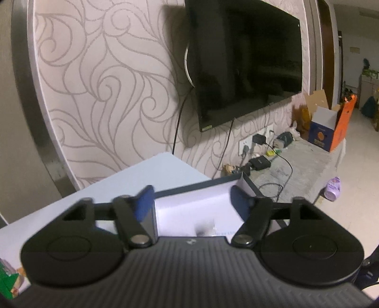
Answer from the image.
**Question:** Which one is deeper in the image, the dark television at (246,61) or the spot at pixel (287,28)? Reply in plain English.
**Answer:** Between the dark television at (246,61) and the spot at pixel (287,28), the one that lies farther from the camera is the spot at pixel (287,28).

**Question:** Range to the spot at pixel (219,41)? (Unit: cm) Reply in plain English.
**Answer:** In camera coordinates, the spot at pixel (219,41) has a depth of 51.2 centimeters.

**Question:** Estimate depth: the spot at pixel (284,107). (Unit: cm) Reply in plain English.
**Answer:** The depth of the spot at pixel (284,107) is 107.8 centimeters.

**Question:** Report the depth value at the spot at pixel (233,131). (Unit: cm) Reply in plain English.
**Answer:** The spot at pixel (233,131) has a depth from the camera of 81.7 centimeters.

